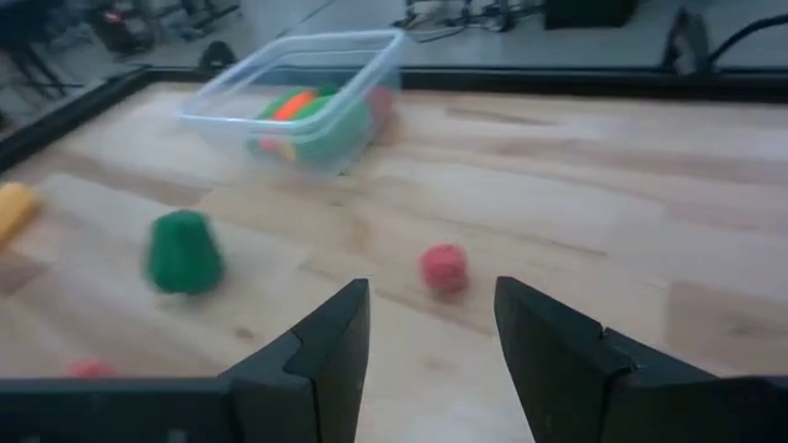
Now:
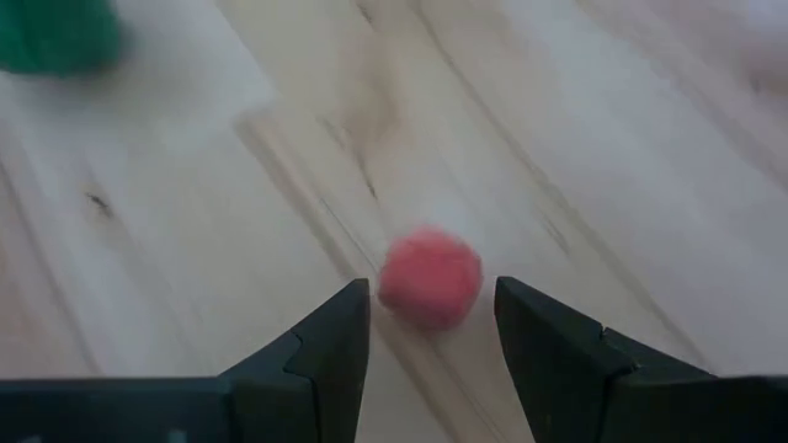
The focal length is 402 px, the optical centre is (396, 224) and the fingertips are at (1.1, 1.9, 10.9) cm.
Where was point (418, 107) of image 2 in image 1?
[378, 220]
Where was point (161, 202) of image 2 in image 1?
[278, 315]
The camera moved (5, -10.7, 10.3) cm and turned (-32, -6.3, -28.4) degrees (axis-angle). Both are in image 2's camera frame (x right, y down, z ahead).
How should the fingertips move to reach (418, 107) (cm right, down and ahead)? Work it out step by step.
Same point in image 1: (378, 220)
Lens distortion: small
Corrected for the turn = (378, 220) rotated by (32, 6.3, 28.4) degrees = (490, -20)
Parallax in y = -20 − 107 = -127 px
Pixels from centre = -20 − 224 = -244 px
Depth = (focal length × move down − pixels from centre × move ahead) / parallax = (402 × (-10.7) − (-244) × 10.3) / (-127) = (-4301.4 − (-2513.2)) / (-127) = -1788.2 / (-127) = 14.1 cm
Right of the camera = (x − centre x) × depth / focal length = (418 − 396) × 14.1 / 402 = 0.8 cm
Down from the camera = (y − centre y) × depth / focal length = (107 − 224) × 14.1 / 402 = -4.1 cm
From the fingertips = (right, down, depth) − fingertips = (0.8, -4.1, 14.1) − (1.1, 1.9, 10.9) = (-0.3, -6.0, 3.2) cm
Would the fingertips close on that exact spot? no
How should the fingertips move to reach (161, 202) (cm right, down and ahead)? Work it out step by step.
Same point in image 1: (278, 315)
Lens distortion: small
Corrected for the turn = (278, 315) rotated by (32, 6.3, 28.4) degrees = (345, 33)
Parallax in x = 345 − 161 = 184 px
Pixels from centre = 345 − 396 = -51 px
Depth = (focal length × move right − pixels from centre × move ahead) / parallax = (402 × 5 − (-51) × 10.3) / 184 = (2010 − (-525.3)) / 184 = 2535.3 / 184 = 13.8 cm
Right of the camera = (x − centre x) × depth / focal length = (161 − 396) × 13.8 / 402 = -8.1 cm
Down from the camera = (y − centre y) × depth / focal length = (202 − 224) × 13.8 / 402 = -0.8 cm
From the fingertips = (right, down, depth) − fingertips = (-8.1, -0.8, 13.8) − (1.1, 1.9, 10.9) = (-9.2, -2.7, 2.9) cm
Would the fingertips close on that exact spot? no
